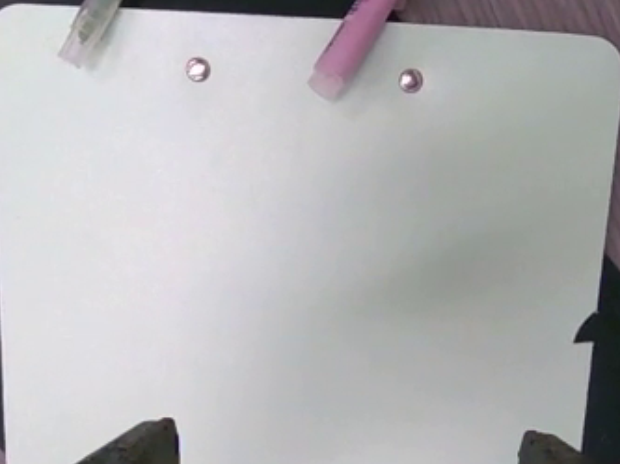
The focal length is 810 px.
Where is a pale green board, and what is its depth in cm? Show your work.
Location: (302, 267)
Edges: (7, 398), (580, 424)
Apparent span = √((580 − 7)² + (424 − 398)²) = 574 px
Actual span ≈ 21.7 cm
Depth = focal length × actual span ÷ apparent span = 810 × 21.7 ÷ 574 = 30.6 cm
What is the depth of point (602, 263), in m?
0.294
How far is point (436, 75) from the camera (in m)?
0.276
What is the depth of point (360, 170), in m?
0.284
